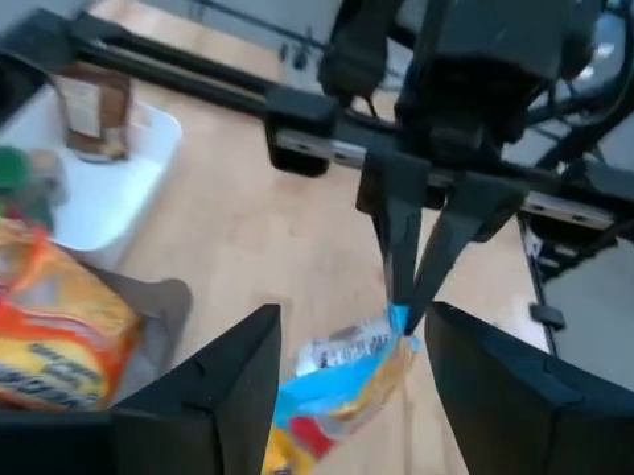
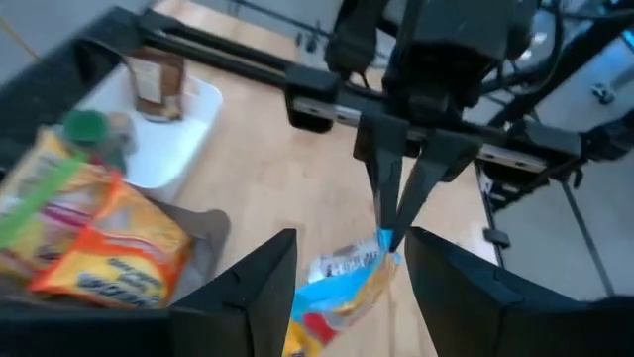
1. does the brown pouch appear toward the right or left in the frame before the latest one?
Left.
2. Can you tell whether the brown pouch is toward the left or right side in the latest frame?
Left.
